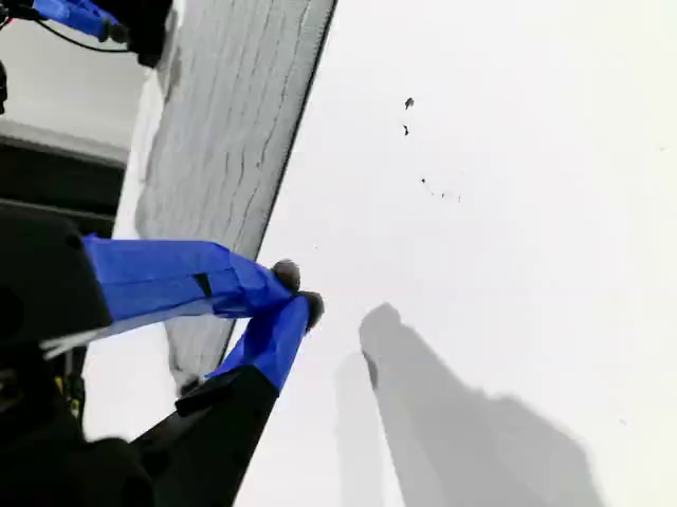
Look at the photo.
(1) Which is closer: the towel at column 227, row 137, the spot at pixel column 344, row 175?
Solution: Pretty sure it's the spot at pixel column 344, row 175.
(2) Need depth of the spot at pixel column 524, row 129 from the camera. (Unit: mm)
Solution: 119 mm, roughly.
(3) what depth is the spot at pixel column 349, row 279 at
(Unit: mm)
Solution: I'd estimate 171 mm.
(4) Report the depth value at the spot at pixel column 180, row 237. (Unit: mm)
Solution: Around 364 mm.
